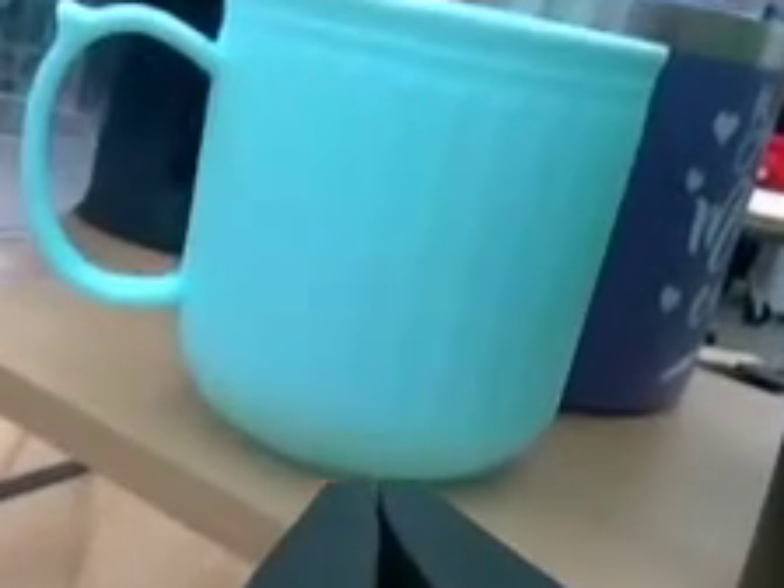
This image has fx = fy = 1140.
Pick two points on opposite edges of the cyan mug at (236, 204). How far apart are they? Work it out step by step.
Real size: about 11.4 cm
Endpoints: (19, 159), (595, 279)
Size in pixels = sqrt((595 - 19)^2 + (279 - 159)^2) = 588 px
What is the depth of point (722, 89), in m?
0.259
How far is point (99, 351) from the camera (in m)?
0.265
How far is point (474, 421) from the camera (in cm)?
21.1
